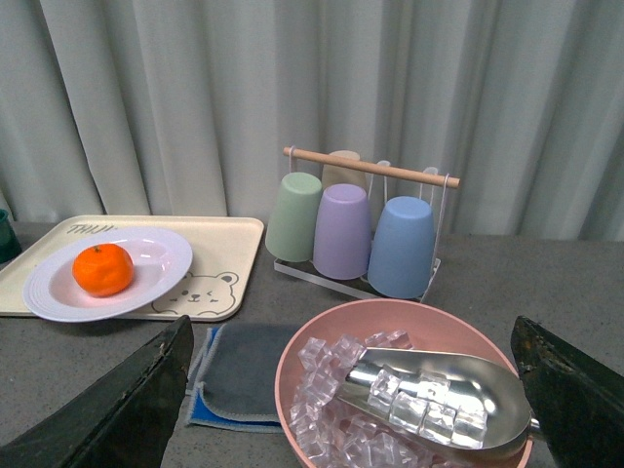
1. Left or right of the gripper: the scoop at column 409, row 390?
Right, I think.
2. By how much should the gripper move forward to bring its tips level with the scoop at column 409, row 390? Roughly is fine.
14 centimeters along the approach axis.
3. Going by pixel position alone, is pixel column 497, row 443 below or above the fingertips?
In the 2D image, pixel column 497, row 443 is below the fingertips.
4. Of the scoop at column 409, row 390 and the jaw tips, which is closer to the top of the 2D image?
The jaw tips are nearer the top of the 2D image than the scoop at column 409, row 390.
